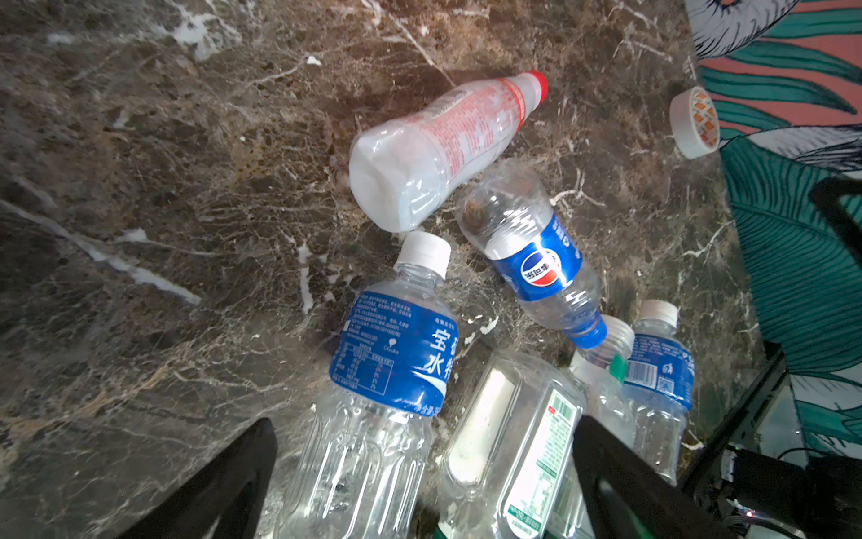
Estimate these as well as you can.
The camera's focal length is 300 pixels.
If the true camera distance of the white-capped bottle near (354, 485) were mistakenly recorded as the distance of the red cap near (540, 77), would the recorded value for the red cap near (540, 77) be too high or too low?
Answer: too low
Wedging a spacer between the red cap near (540, 77) and the white-capped bottle near (354, 485), should it be placed just right or left of the red cap near (540, 77) in the image?
Answer: left
To crop the white-capped bottle near (354, 485) out of this picture while leaving the red cap near (540, 77) in, which edge, left or right, should the crop come from?
Answer: left
If an editor dragged the two together until they overlapped, respecting occlusion by depth, which of the white-capped bottle near (354, 485) or the red cap near (540, 77) would get covered?
Answer: the red cap
